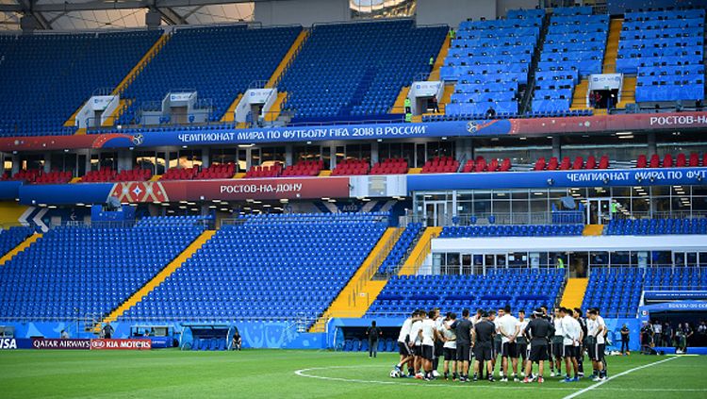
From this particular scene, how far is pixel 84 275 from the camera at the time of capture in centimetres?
6138

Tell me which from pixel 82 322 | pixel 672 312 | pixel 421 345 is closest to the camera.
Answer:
pixel 421 345

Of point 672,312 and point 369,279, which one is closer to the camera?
point 672,312

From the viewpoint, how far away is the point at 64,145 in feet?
234

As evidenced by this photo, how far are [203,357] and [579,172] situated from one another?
28769 mm

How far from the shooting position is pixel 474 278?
5553 cm

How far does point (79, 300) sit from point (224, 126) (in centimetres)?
1694

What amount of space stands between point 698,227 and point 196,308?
1050 inches

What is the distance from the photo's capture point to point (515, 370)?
92.3 ft

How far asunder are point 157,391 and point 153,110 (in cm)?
5243

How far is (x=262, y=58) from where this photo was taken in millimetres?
78000

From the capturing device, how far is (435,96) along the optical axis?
69000mm

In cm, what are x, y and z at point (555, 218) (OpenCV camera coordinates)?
(1162, 108, 6241)

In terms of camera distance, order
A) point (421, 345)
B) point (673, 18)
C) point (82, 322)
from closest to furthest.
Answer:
1. point (421, 345)
2. point (82, 322)
3. point (673, 18)

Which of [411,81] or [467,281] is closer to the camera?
[467,281]

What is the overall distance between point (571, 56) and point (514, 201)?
1146 cm

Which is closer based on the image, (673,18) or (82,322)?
(82,322)

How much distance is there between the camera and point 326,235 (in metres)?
63.0

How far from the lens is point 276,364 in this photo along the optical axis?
35562 millimetres

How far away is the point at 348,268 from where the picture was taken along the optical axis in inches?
2301

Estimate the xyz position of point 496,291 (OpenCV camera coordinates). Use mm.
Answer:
(7002, 4529, 53250)

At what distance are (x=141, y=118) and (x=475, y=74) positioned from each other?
22.7 meters

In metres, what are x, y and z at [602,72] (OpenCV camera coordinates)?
(15.81, -8.07, 68.88)
